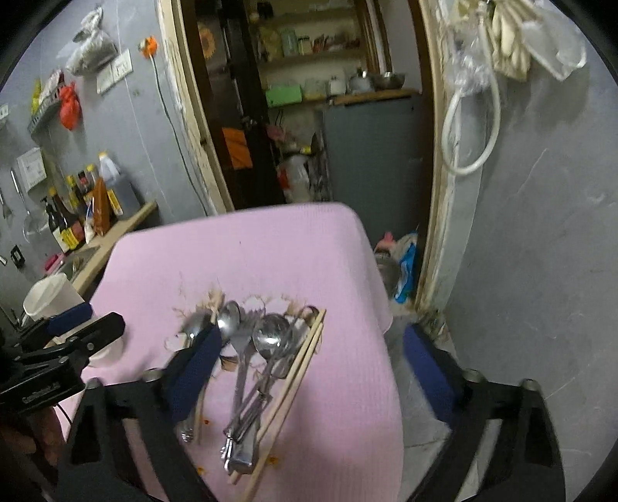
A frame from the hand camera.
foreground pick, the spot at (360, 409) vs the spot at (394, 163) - The spot at (360, 409).
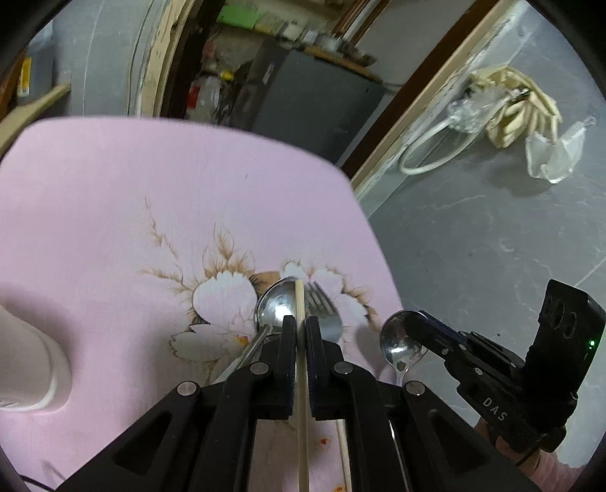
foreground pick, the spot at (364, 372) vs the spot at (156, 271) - The spot at (364, 372).
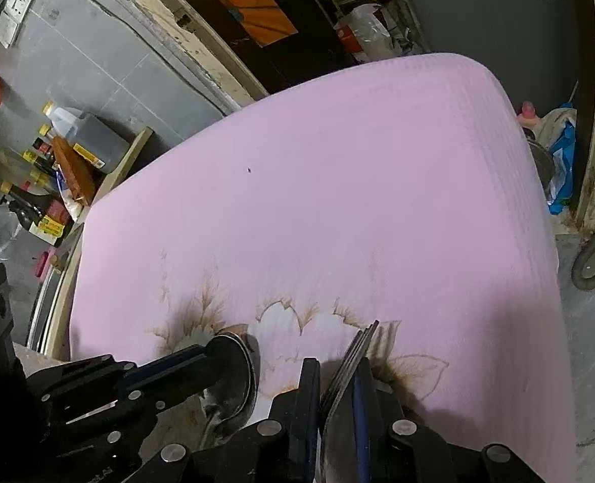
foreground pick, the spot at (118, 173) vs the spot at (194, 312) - The spot at (194, 312).
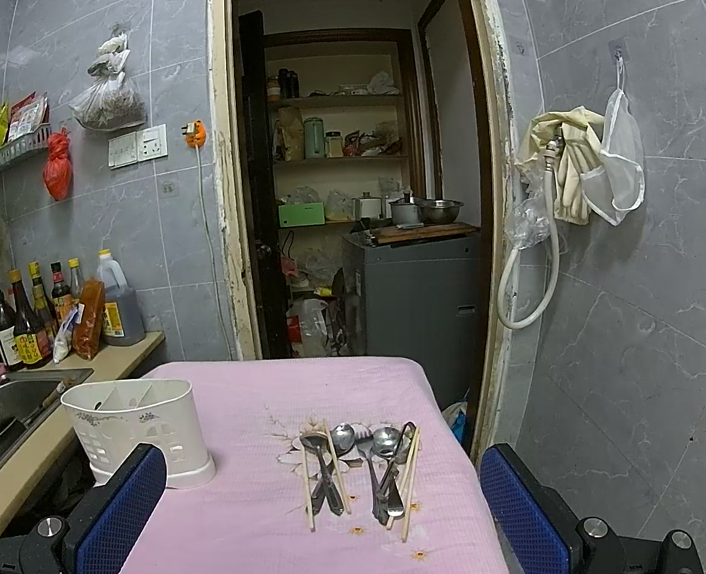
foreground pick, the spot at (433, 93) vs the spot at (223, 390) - The spot at (223, 390).
